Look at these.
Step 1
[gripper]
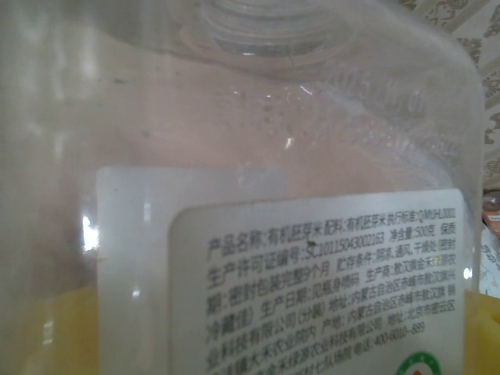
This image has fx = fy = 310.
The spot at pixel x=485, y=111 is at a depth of fifty-two centimetres.
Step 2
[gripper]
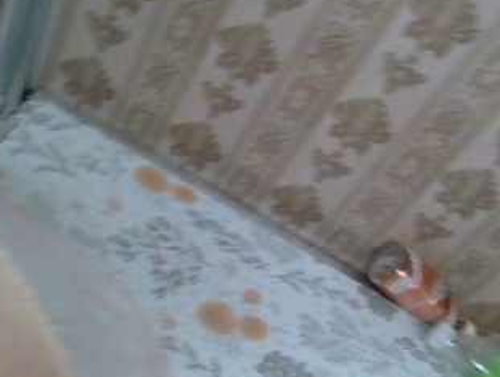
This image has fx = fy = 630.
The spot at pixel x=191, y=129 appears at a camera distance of seventy-three centimetres.
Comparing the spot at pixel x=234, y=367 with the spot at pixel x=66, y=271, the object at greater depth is the spot at pixel x=234, y=367.
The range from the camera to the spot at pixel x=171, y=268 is sixty-three centimetres.
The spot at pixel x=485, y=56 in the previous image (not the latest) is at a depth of forty-seven centimetres.
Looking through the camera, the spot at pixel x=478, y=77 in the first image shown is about forty-nine centimetres away.
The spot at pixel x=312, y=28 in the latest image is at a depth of sixty-three centimetres.
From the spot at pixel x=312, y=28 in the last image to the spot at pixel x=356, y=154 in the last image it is fifteen centimetres.
